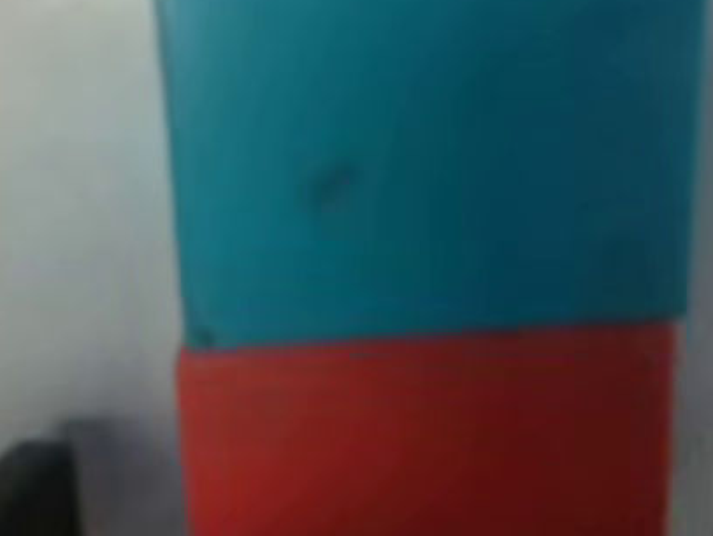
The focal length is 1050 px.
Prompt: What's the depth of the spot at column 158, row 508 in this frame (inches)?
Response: 5.5in.

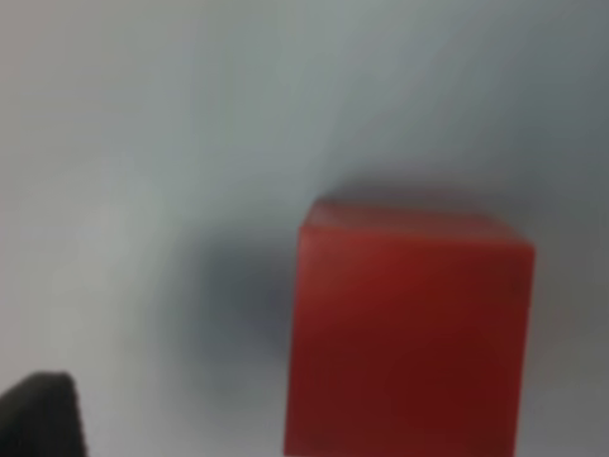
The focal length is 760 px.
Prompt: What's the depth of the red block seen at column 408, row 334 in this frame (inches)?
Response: 5.2in.

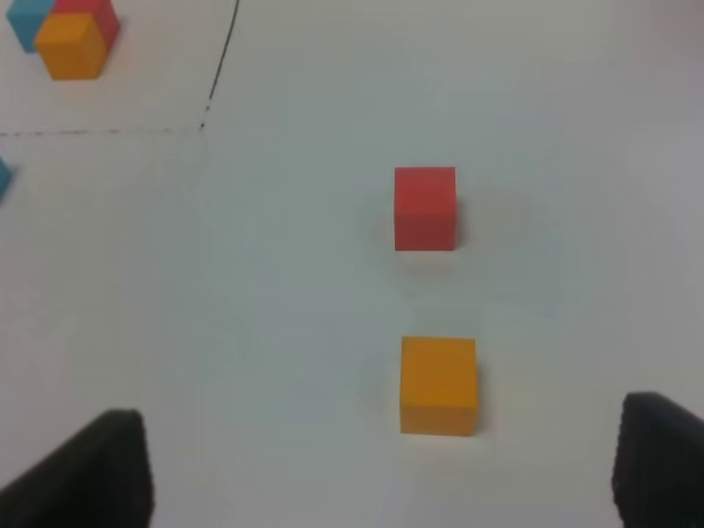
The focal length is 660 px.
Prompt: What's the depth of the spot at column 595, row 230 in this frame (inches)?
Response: 17.6in.

